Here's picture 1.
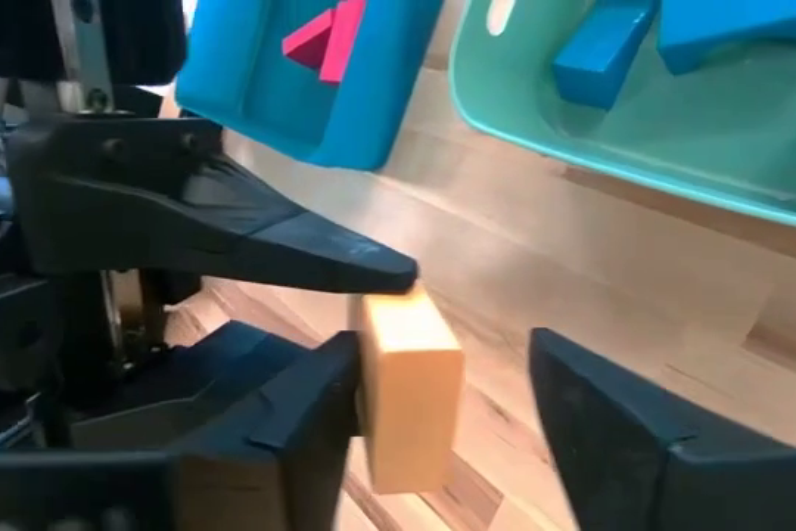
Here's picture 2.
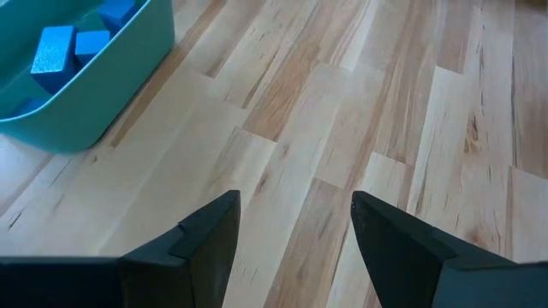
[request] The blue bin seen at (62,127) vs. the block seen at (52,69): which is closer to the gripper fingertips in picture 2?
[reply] the blue bin
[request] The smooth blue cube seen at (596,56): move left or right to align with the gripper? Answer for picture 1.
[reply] left
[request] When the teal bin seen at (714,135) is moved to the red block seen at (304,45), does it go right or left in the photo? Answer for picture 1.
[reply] left
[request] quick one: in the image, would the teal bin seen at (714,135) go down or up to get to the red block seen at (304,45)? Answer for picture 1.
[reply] up
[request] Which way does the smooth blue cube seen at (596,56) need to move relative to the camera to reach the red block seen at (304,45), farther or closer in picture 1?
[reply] farther
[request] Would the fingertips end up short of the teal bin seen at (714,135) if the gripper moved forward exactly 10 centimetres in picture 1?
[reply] yes
